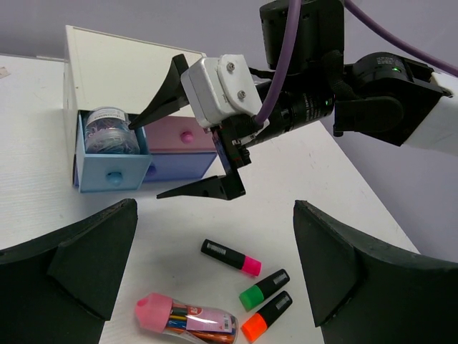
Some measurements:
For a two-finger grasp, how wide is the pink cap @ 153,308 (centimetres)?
4.1 centimetres.
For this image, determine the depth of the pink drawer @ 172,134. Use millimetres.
417 millimetres.
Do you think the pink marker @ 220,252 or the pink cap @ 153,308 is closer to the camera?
The pink cap.
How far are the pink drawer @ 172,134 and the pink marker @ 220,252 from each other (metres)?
0.203 metres.
